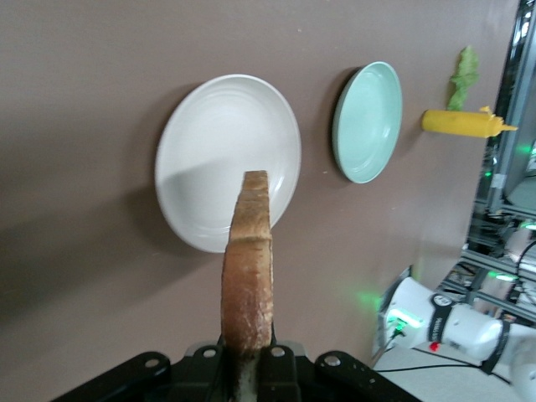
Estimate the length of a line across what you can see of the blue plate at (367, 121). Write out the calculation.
Actual size ≈ 19.9 cm
Edges: (355, 182), (379, 62)
Apparent size = √((379 − 355)² + (182 − 62)²) = 122 px
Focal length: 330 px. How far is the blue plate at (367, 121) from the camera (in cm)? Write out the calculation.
Distance from the camera = focal length × actual size / apparent size = 330 × 19.9 / 122 = 53.8 cm
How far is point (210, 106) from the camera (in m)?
0.339
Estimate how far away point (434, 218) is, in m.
1.022
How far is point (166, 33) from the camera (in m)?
0.299
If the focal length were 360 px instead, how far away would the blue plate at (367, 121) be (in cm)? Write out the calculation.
Distance from the camera = focal length × actual size / apparent size = 360 × 19.9 / 122 = 58.7 cm
